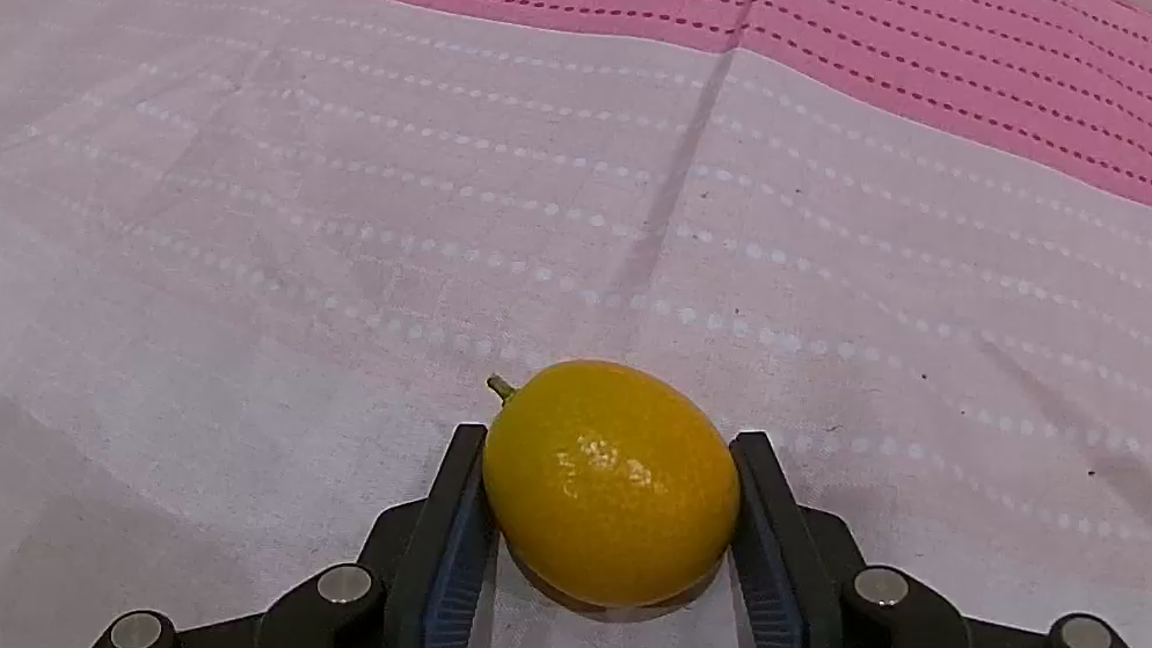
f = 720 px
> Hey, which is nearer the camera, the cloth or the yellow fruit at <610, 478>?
yellow fruit
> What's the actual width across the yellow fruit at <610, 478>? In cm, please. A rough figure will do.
4
